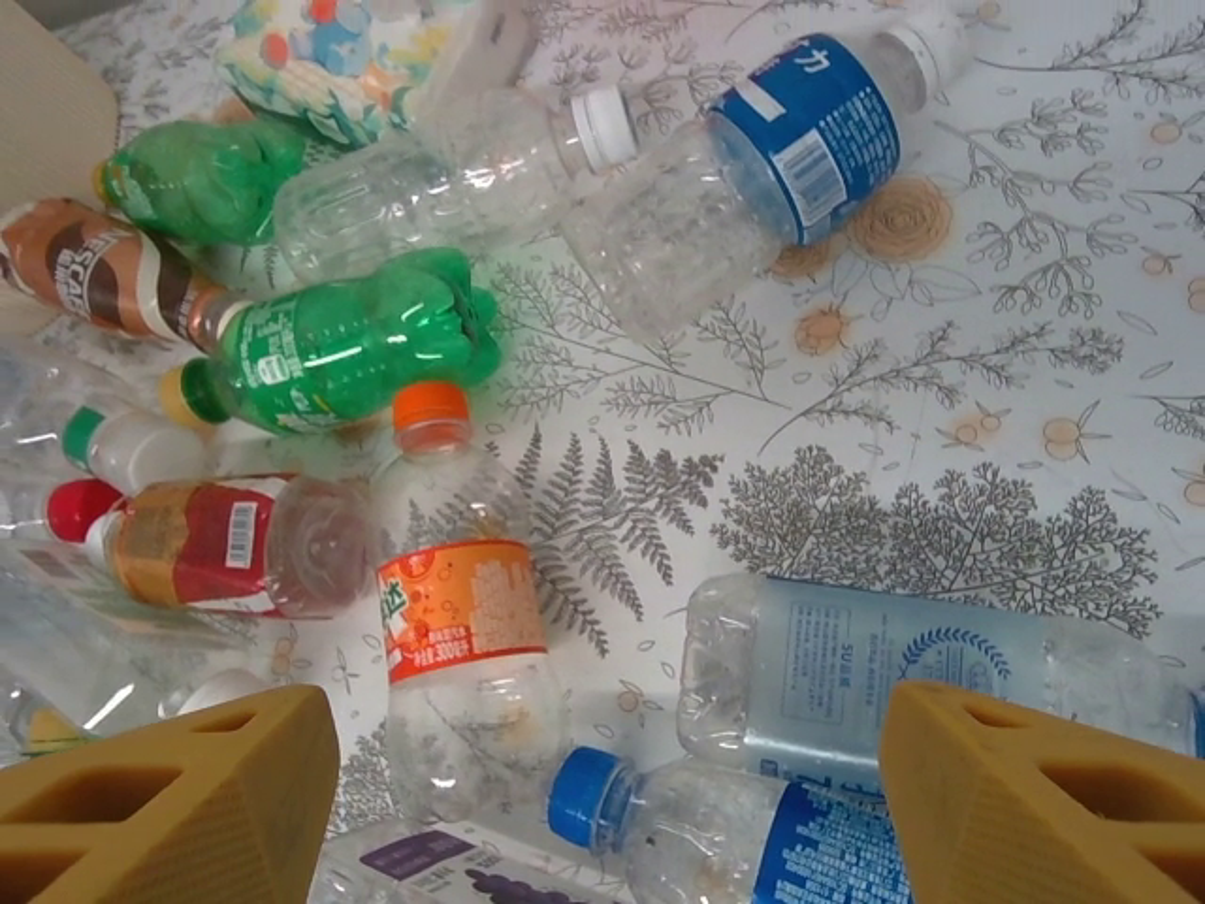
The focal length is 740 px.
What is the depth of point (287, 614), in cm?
29.1
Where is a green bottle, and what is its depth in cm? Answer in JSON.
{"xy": [307, 362], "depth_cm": 29.9}
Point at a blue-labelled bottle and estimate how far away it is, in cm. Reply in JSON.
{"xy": [759, 177], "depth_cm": 26.2}
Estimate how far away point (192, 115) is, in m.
0.462
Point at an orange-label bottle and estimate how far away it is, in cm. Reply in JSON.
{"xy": [458, 601], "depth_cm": 25.1}
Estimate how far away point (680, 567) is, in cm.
28.7
